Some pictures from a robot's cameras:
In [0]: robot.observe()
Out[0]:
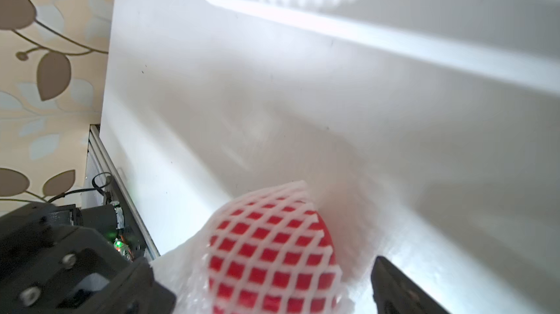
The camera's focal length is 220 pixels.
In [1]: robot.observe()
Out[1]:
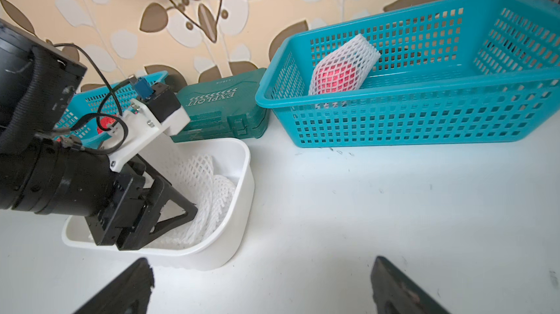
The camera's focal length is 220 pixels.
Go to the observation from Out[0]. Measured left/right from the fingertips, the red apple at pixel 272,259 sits 0.7 cm right.
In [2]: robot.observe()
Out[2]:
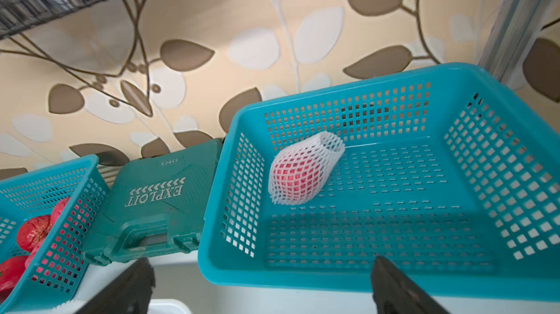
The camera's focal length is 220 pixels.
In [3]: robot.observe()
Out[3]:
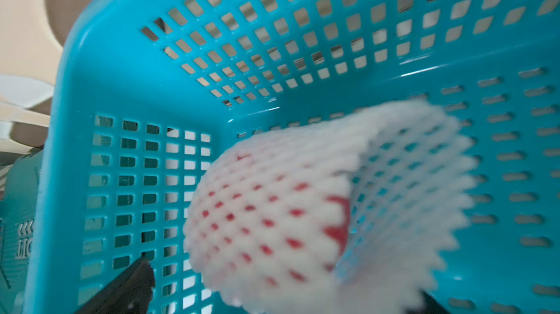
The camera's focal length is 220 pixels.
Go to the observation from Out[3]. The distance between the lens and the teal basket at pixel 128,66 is 12.8 cm.
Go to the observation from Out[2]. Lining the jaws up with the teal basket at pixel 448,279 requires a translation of 14.2 cm right and 7.0 cm down.
